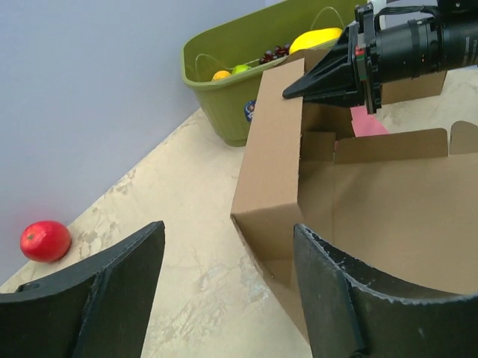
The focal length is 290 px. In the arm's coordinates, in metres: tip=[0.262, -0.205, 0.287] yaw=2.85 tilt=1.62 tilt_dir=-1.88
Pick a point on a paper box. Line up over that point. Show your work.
Paper box: pixel (389, 198)
Where the gripper would land: below the picture
Error right in the picture ≈ 0.147 m
Error up in the picture ≈ 0.171 m
Picture right, in the arm's axes = (cos(yaw), sin(yaw)) = (cos(2.85), sin(2.85)) = (-0.958, 0.287)
Picture up, in the arm's axes = (-sin(yaw), cos(yaw)) = (-0.287, -0.958)
Move = error right * picture right + error up * picture up = 0.147 * (-0.958, 0.287) + 0.171 * (-0.287, -0.958) = (-0.190, -0.122) m
Target = tip + move = (0.262, -0.205) + (-0.190, -0.122) = (0.072, -0.327) m
Length of the move = sqrt((-0.190)^2 + (-0.122)^2) = 0.226 m
Lined up before the move (within 0.02 m)? 0.226 >= 0.02, so no
